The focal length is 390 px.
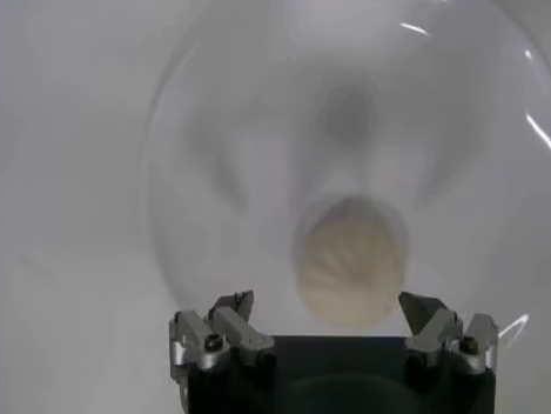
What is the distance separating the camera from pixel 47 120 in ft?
0.95

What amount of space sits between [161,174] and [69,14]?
0.420 ft

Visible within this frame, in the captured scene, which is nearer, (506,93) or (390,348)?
(390,348)

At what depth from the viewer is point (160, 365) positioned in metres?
0.30

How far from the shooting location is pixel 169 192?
0.28m

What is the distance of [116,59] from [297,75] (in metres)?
0.13

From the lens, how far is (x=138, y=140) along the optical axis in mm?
290

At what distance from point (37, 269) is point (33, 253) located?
0.48 inches

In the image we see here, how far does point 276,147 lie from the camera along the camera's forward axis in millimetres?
288

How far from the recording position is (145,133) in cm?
29.0

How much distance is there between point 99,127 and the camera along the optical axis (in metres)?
0.29

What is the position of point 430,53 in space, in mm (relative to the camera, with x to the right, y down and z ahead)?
(115, -113, 279)

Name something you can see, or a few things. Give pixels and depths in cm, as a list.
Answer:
- baozi (351,266): 29.2 cm

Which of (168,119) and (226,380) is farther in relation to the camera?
(168,119)

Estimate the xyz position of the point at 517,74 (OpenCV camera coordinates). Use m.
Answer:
(0.180, -0.099, 0.275)

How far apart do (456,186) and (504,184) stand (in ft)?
0.13

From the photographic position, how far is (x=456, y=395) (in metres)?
0.13
